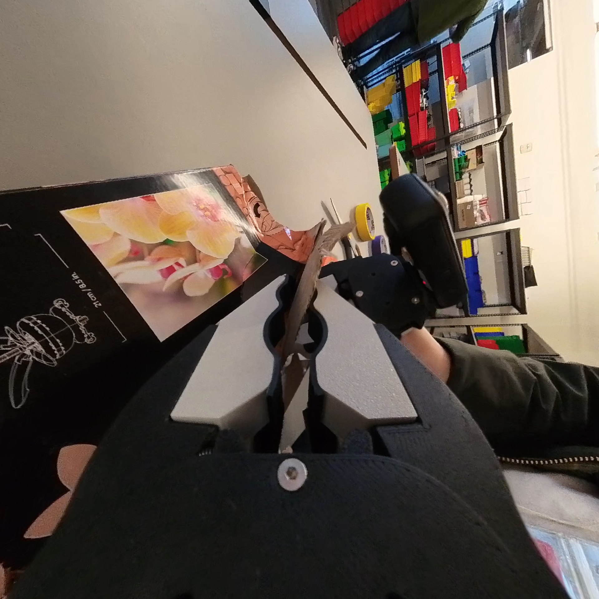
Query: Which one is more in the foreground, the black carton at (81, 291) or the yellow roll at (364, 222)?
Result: black carton
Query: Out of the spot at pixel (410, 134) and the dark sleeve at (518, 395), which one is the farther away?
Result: spot at pixel (410, 134)
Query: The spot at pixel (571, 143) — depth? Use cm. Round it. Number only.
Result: 345
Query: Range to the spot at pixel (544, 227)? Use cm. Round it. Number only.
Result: 374
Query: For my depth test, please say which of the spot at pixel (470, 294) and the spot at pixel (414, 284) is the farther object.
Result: spot at pixel (470, 294)
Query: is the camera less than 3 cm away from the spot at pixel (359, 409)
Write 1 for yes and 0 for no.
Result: 0
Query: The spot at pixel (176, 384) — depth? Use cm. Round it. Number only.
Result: 7
